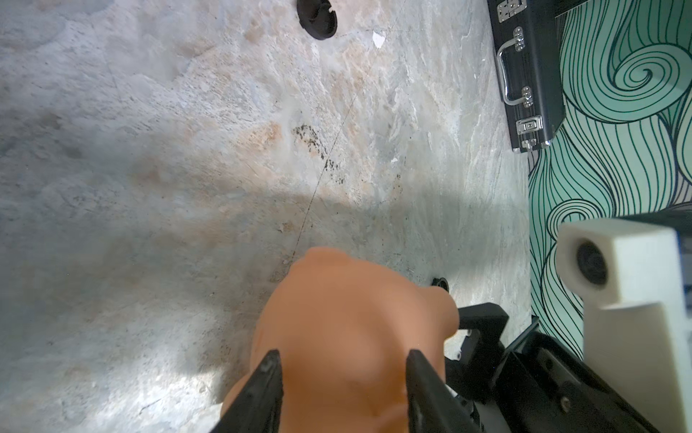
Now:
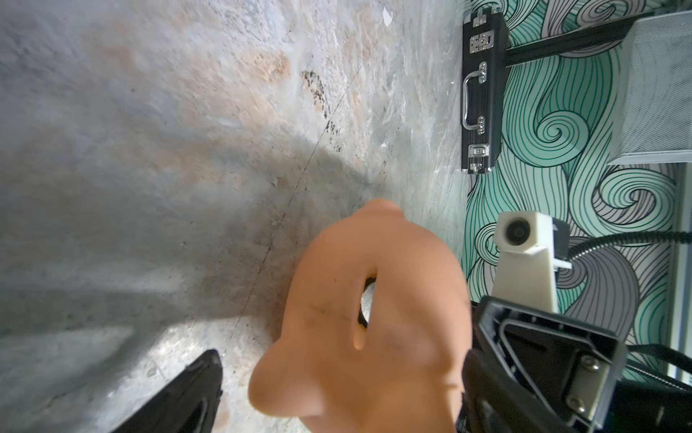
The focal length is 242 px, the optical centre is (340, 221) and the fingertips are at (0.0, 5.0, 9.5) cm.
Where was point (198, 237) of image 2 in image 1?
[223, 287]
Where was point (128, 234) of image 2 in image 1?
[173, 295]
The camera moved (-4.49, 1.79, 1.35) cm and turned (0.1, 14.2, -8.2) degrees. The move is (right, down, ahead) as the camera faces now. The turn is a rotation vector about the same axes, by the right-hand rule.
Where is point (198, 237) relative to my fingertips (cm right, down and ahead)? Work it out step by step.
Same point in image 1: (223, 287)
Lens distortion: small
Corrected for the turn = (223, 287) rotated by (-0.1, -14.2, 8.2) degrees = (126, 274)
Parallax in x = 126 - 198 = -72 px
Pixels from centre = 126 - 340 = -214 px
Depth = (focal length · move right - pixels from centre · move ahead) / parallax = (242 · (-4.49) - (-214) · 1.35) / (-72) = (-1086.58 - (-288.9)) / (-72) = -797.68 / (-72) = 11.1 cm
Right of the camera = (x - centre x) · depth / focal length = (198 - 340) · 11.1 / 242 = -6.5 cm
Down from the camera = (y - centre y) · depth / focal length = (237 - 221) · 11.1 / 242 = 0.7 cm
Offset = (right, down, depth) - fingertips = (-6.5, 0.7, 11.1) - (0.0, 5.0, 9.5) = (-6.5, -4.3, 1.6) cm
Would the fingertips close on that exact spot? no
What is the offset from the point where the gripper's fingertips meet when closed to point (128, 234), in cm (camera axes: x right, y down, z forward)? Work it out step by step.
Same point in image 1: (173, 295)
Lens distortion: small
Corrected for the turn = (173, 295) rotated by (-0.1, -14.2, 8.2) degrees = (51, 279)
Parallax in x = 51 - 128 = -77 px
Pixels from centre = 51 - 340 = -289 px
Depth = (focal length · move right - pixels from centre · move ahead) / parallax = (242 · (-4.49) - (-289) · 1.35) / (-77) = (-1086.58 - (-390.15)) / (-77) = -696.43 / (-77) = 9.0 cm
Right of the camera = (x - centre x) · depth / focal length = (128 - 340) · 9.0 / 242 = -7.9 cm
Down from the camera = (y - centre y) · depth / focal length = (234 - 221) · 9.0 / 242 = 0.5 cm
Offset = (right, down, depth) - fingertips = (-7.9, 0.5, 9.0) - (0.0, 5.0, 9.5) = (-7.9, -4.5, -0.5) cm
Would the fingertips close on that exact spot? no
